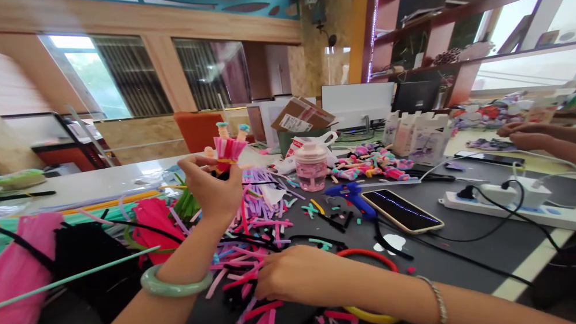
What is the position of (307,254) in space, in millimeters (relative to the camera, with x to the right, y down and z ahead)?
(23, 146, 214)

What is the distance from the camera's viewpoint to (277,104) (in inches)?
38.80

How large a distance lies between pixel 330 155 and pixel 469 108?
1402mm

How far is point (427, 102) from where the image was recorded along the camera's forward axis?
1.65 m

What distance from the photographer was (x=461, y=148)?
2.894 feet

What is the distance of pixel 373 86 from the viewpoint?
3.993 ft

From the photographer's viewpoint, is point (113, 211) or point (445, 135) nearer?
point (113, 211)

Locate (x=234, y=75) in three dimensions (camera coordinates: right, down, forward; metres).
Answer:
(-1.325, -2.808, 4.513)

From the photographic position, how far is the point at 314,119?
75.4cm

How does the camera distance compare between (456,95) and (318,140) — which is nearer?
(318,140)

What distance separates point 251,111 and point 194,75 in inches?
77.25

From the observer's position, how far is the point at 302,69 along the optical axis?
2945 mm

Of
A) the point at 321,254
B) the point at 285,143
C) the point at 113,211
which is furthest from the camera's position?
the point at 285,143

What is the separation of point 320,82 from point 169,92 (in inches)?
83.59

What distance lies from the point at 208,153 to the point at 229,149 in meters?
0.05

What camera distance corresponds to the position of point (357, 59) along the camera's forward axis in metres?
2.19

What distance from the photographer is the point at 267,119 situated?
100.0 centimetres

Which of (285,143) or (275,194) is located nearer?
(275,194)

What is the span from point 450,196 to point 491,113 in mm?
1533

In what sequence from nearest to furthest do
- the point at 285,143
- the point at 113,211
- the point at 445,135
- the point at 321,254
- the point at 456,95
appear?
the point at 321,254 → the point at 113,211 → the point at 445,135 → the point at 285,143 → the point at 456,95

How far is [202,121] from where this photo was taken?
4.007 feet

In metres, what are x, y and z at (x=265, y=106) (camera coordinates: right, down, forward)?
(-0.121, -0.394, 0.982)

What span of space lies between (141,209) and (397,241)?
567mm
